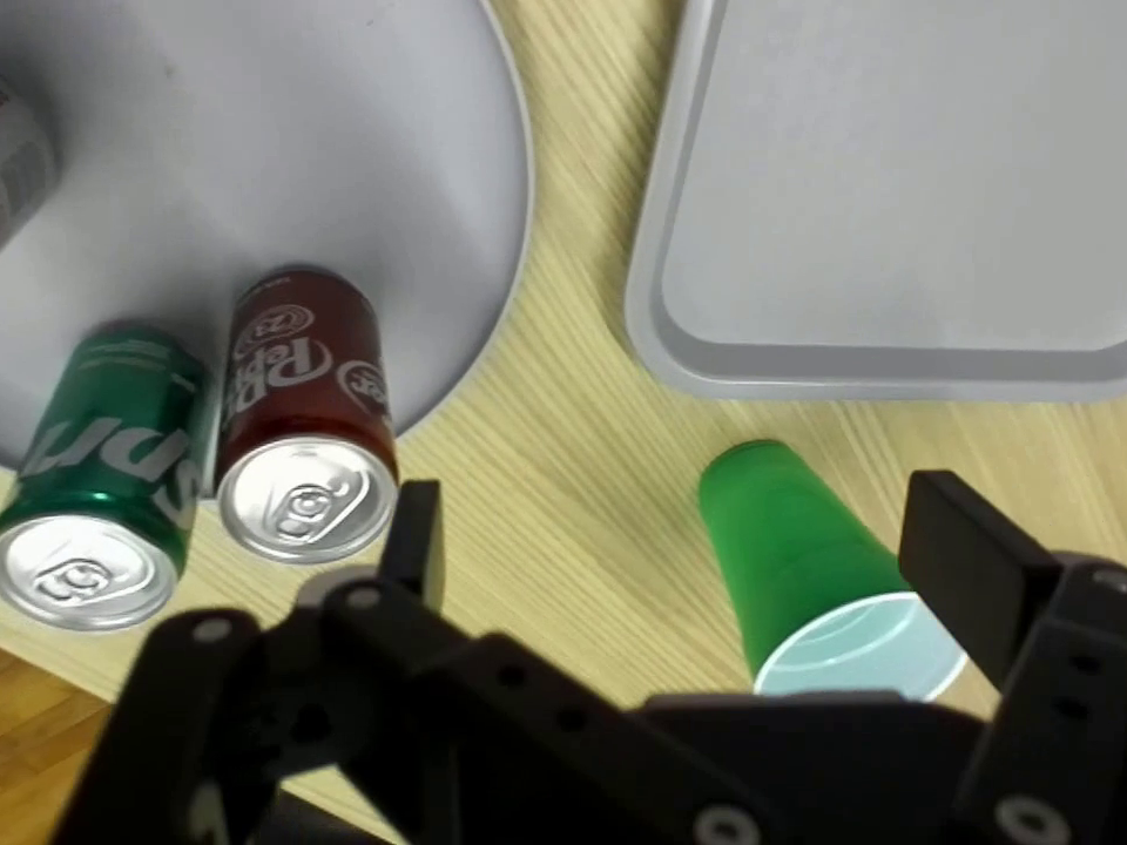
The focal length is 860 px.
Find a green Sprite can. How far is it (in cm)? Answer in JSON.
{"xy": [89, 535], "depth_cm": 25.3}
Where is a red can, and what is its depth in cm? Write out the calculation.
Location: (309, 477)
Endpoints: (222, 423), (387, 410)
Size in pixels = √((387 − 222)² + (423 − 410)²) = 166 px
Real size ≈ 5.1 cm
Depth = focal length × real size ÷ size in pixels = 860 × 5.1 ÷ 166 = 26.4 cm
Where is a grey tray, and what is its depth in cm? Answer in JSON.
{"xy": [951, 209], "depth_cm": 35.8}
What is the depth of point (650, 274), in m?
0.34
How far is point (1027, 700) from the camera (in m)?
0.09
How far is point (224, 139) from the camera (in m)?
0.30
